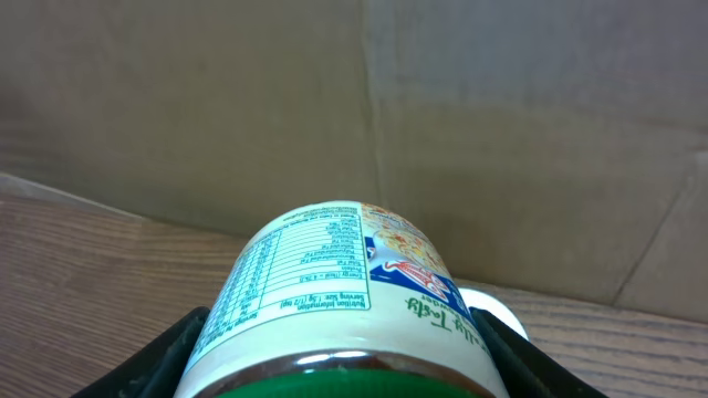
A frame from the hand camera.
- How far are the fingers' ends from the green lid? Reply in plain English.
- Distance is 0.04 m.
